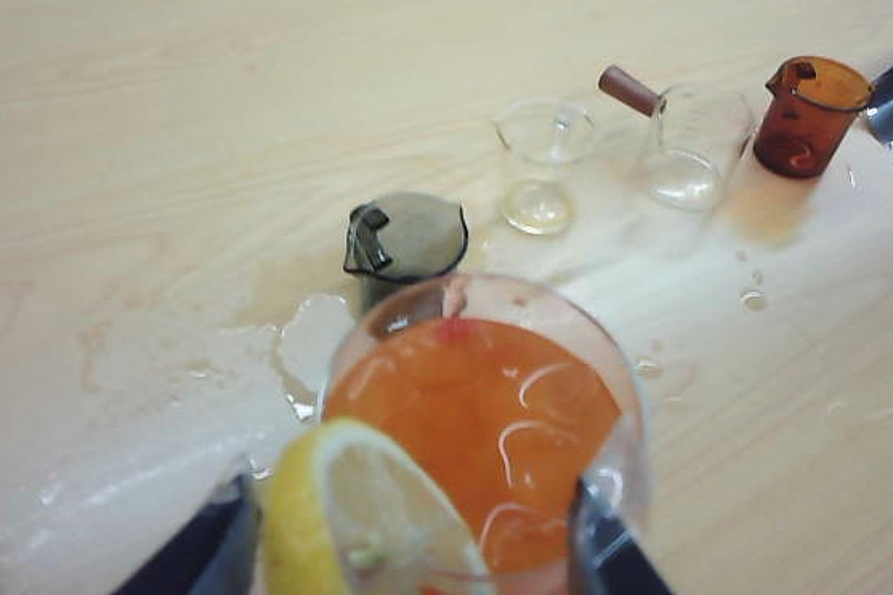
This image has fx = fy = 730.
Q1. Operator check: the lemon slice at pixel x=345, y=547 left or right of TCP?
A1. Hmm, left.

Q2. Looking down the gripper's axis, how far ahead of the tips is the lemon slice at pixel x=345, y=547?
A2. The lemon slice at pixel x=345, y=547: 0.6 cm.

